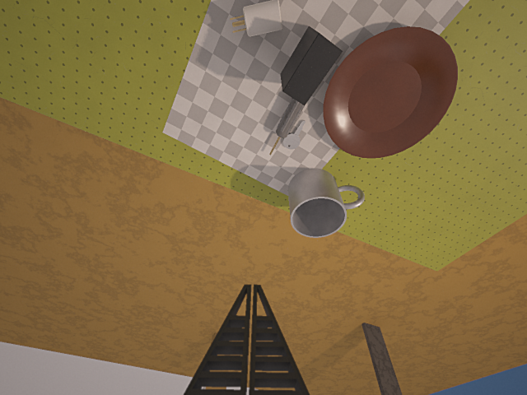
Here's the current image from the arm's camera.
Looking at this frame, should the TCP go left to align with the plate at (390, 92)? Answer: No
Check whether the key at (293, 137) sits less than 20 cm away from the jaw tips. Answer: No
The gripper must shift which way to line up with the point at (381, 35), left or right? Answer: The answer is right.
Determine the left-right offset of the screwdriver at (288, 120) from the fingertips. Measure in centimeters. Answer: For the screwdriver at (288, 120): 4.1 cm to the right.
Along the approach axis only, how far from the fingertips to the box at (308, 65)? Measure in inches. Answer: About 8.8 in.
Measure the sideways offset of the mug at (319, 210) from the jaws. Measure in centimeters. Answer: 11.1 cm to the right or so.
